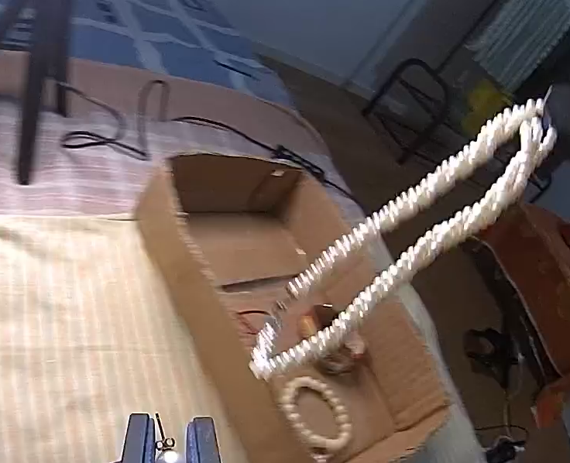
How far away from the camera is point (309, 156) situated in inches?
25.03

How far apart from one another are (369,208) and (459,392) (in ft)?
2.068

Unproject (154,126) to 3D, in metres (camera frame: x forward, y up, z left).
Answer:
(0.489, 0.114, 0.134)

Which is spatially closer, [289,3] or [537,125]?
[537,125]

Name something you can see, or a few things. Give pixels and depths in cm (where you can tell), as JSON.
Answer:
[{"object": "pearl bracelet", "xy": [316, 417]}, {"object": "black tripod", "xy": [34, 53], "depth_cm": 30.9}, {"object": "open cardboard box", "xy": [188, 254], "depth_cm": 30.2}, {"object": "black cable", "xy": [97, 139]}]

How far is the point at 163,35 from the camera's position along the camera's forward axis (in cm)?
74.0

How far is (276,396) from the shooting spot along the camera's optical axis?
10.09 inches

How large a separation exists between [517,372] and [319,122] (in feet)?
3.630

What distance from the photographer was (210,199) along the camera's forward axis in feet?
1.364

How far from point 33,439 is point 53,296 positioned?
10.1 centimetres

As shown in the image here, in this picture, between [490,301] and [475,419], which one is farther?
[490,301]

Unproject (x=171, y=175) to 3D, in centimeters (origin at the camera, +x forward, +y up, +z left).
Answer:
(36.5, 4.5, 8.7)

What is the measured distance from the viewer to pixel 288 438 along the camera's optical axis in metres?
0.253

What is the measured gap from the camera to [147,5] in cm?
82.6

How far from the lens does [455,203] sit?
2112mm

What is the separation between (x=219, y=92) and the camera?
0.641 m

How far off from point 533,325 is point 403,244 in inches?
24.24

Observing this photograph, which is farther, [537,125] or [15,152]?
[15,152]
